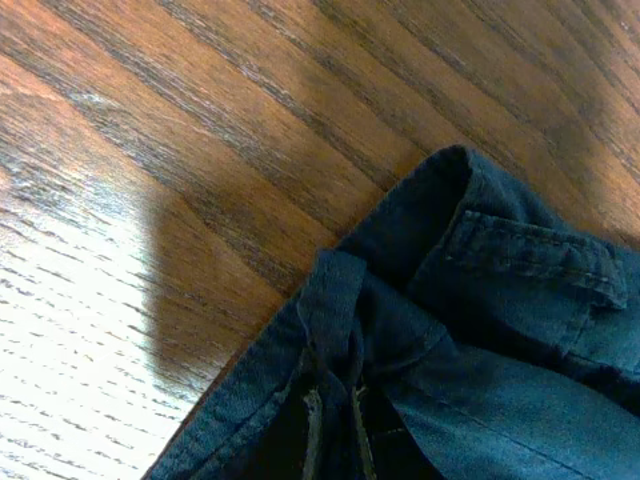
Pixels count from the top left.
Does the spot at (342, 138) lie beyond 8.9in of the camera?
No

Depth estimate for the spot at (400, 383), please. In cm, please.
~10.3cm

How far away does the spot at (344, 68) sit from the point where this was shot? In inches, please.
~3.5in

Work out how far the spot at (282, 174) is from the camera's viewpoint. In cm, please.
~9.2cm

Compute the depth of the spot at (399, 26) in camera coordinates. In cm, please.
~8.9cm

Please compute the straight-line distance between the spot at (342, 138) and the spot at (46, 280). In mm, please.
~66mm

